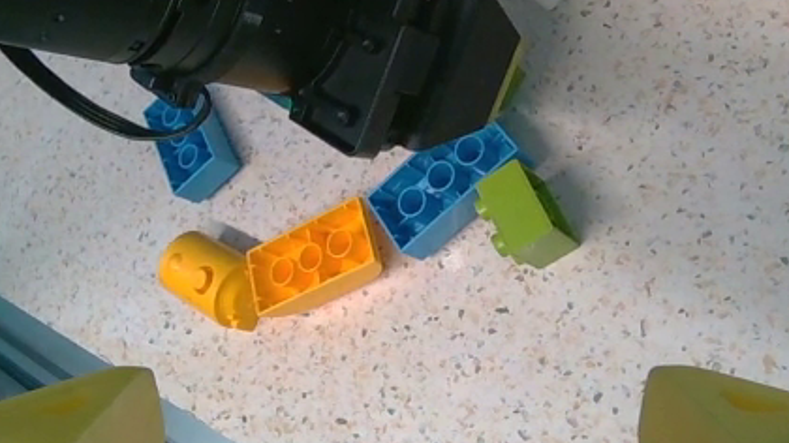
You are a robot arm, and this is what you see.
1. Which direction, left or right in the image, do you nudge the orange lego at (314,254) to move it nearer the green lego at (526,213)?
right
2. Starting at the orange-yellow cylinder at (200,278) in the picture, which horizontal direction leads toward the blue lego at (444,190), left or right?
right
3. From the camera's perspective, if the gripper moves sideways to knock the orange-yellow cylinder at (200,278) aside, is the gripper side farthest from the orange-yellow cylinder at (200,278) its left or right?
right
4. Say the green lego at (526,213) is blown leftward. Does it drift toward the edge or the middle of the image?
the middle
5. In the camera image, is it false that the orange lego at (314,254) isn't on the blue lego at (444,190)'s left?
yes
